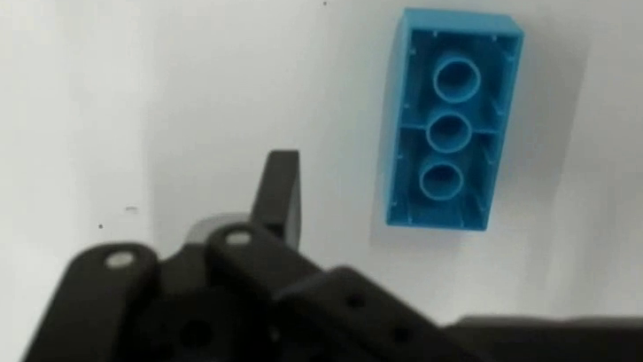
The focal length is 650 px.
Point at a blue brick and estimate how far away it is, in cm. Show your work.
Position in the image: (445, 208)
Opposite edges: (426, 227), (465, 12)
Apparent size = √((465 − 426)² + (227 − 12)²) = 219 px
Physical size ≈ 6.8 cm
Depth = focal length × physical size ÷ apparent size = 650 × 6.8 ÷ 219 = 20.2 cm
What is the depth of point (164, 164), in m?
0.226
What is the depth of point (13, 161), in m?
0.228
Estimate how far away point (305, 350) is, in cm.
9.3
